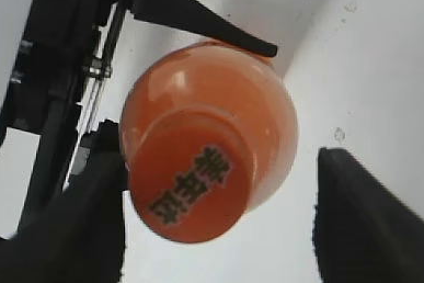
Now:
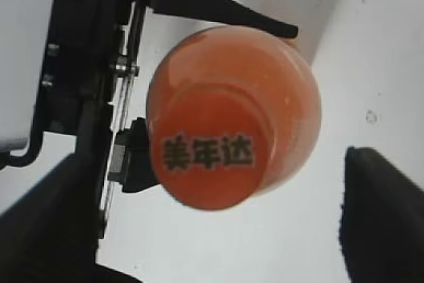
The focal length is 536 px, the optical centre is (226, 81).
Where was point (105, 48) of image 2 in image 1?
[80, 49]
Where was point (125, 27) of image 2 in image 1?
[102, 29]
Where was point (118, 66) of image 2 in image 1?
[92, 69]
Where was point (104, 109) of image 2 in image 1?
[72, 109]
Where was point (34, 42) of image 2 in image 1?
[7, 43]
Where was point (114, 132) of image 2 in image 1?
[80, 133]
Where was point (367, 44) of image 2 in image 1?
[342, 64]
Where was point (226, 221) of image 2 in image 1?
hidden
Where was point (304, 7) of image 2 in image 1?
[283, 21]
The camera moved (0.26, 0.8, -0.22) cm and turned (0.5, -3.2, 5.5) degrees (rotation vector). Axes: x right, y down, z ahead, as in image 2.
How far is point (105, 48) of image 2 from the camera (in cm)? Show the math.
Same point in image 1: (80, 49)
Lens distortion: small
Corrected for the turn = (80, 49) rotated by (-0.5, 3.2, -5.5) degrees = (110, 67)
Disparity in y = 67 - 48 = 19 px
Pixels from centre = 67 - 81 = -14 px
Depth = (focal length * move down - pixels from centre * move ahead) / disparity = (536 * 0.8 - (-14) * (-0.22)) / 19 = (428.8 - 3.08) / 19 = 425.72 / 19 = 22.4 cm
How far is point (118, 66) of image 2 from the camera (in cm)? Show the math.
Same point in image 1: (92, 69)
Lens distortion: small
Corrected for the turn = (92, 69) rotated by (-0.5, 3.2, -5.5) degrees = (123, 85)
Disparity in y = 85 - 66 = 19 px
Pixels from centre = 85 - 81 = 4 px
Depth = (focal length * move down - pixels from centre * move ahead) / disparity = (536 * 0.8 - 4 * (-0.22)) / 19 = (428.8 - (-0.88)) / 19 = 429.68 / 19 = 22.6 cm
